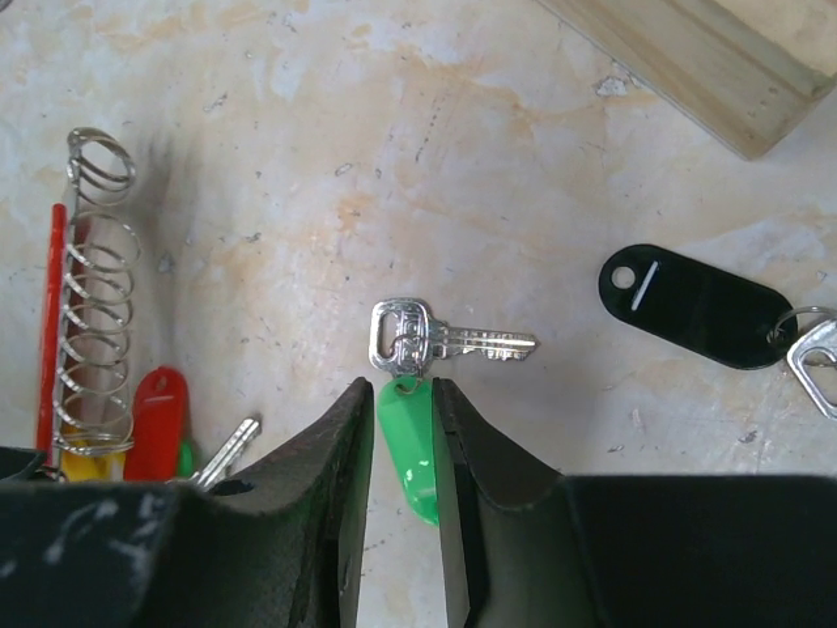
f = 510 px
(1) Looking at the picture, what's the actual width of the black tag (cm)?
Solution: 2.2
(2) The black tag — depth (cm)?
Solution: 13.3
